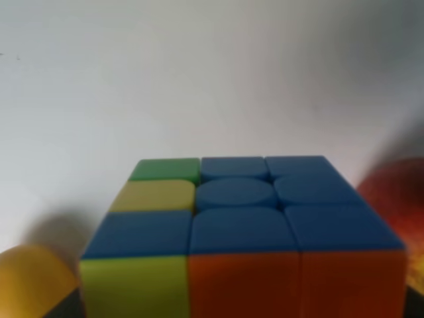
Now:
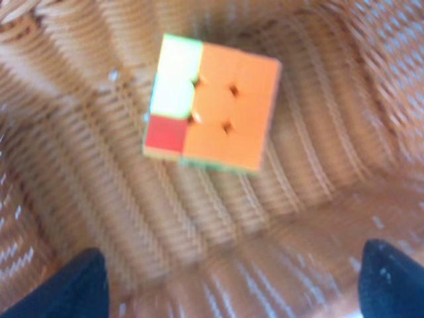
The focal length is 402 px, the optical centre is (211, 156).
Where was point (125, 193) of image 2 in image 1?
out of view
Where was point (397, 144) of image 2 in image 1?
out of view
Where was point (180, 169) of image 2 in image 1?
out of view
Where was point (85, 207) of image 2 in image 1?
out of view
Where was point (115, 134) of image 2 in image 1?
out of view
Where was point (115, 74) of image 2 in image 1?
out of view
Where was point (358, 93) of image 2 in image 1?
out of view
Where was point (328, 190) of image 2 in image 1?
out of view
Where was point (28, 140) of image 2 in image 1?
out of view
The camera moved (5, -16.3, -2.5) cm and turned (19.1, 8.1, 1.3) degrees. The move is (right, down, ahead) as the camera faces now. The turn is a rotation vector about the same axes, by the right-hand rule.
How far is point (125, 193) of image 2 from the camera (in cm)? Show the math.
Match in image 1: out of view, so can't triangulate
Depth ~ 24.2 cm
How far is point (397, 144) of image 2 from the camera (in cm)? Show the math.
Match in image 1: out of view, so can't triangulate
Depth ~ 26.2 cm
